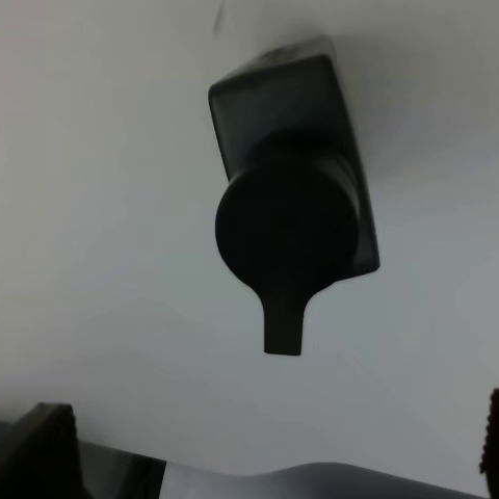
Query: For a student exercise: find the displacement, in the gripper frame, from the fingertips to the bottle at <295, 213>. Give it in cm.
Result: 0.1 cm right, then 3.2 cm up, then 2.4 cm forward
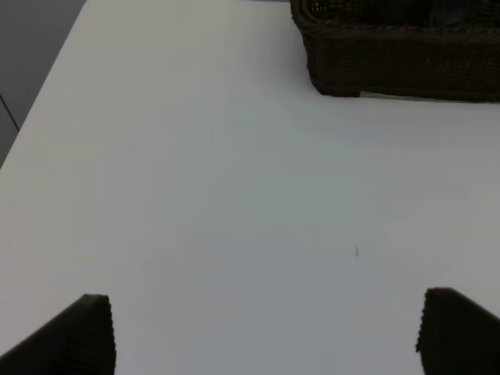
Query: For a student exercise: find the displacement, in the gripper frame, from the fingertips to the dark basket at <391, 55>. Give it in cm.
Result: 13.4 cm right, then 1.4 cm up, then 38.0 cm forward
